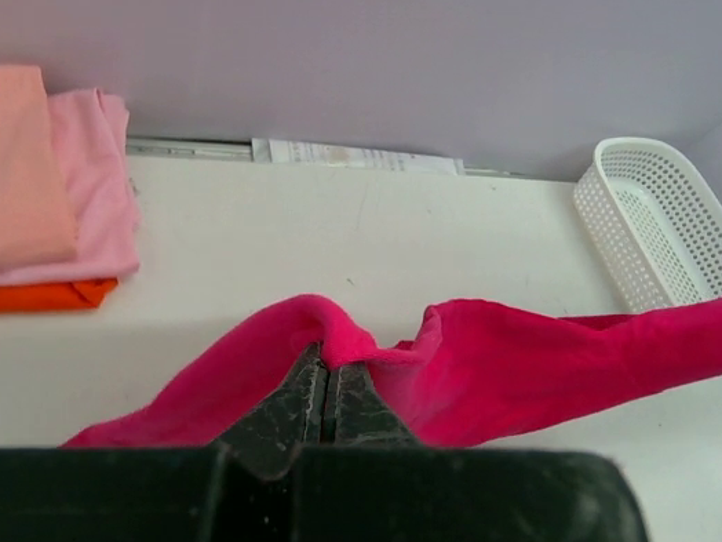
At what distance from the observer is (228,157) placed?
672 millimetres

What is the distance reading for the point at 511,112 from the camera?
767 millimetres

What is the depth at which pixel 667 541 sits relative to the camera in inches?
24.63

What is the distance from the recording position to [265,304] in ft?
1.921

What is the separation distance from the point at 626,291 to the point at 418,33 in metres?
0.465

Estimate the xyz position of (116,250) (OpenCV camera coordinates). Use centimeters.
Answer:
(-23.3, -1.9, 51.2)

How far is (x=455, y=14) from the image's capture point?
602mm

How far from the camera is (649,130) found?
875 millimetres

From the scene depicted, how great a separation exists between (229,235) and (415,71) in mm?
298

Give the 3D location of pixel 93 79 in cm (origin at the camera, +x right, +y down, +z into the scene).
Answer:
(-27.9, -19.9, 56.4)

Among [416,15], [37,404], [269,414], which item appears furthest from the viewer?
[416,15]

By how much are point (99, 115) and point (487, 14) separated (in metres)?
0.426

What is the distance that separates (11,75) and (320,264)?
13.96 inches

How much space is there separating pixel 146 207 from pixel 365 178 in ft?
0.927

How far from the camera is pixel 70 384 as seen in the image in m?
0.473

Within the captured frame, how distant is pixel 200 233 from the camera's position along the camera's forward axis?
0.596 metres

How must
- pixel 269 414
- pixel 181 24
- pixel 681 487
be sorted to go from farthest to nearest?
pixel 681 487 > pixel 181 24 > pixel 269 414

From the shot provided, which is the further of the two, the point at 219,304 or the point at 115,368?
the point at 219,304

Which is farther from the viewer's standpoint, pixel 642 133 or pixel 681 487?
pixel 642 133

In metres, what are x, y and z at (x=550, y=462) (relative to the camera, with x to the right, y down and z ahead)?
(0.012, 0.012, 0.033)

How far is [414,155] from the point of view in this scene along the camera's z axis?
80.0 centimetres

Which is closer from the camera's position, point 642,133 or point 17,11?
point 17,11

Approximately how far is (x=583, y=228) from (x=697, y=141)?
0.931ft
